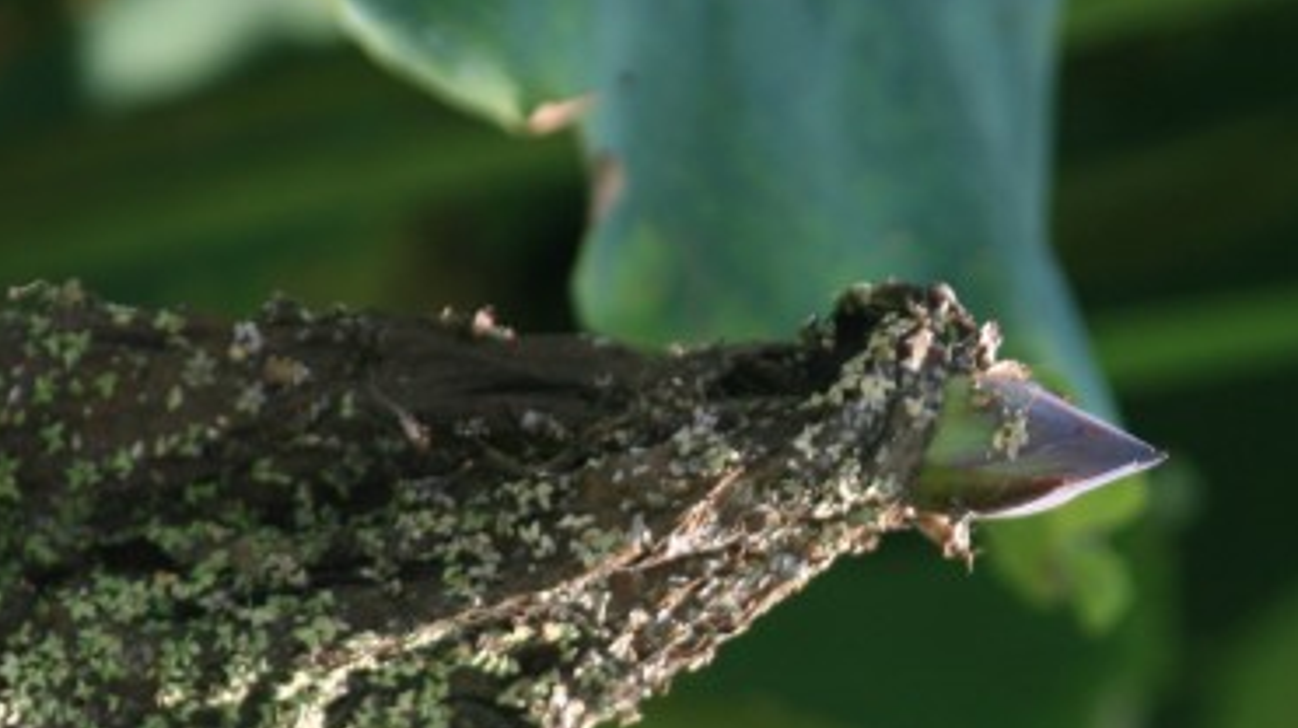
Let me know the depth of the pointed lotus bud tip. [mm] 405 mm
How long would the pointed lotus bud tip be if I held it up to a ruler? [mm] 18 mm
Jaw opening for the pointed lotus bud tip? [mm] 12 mm
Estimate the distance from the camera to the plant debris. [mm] 414 mm
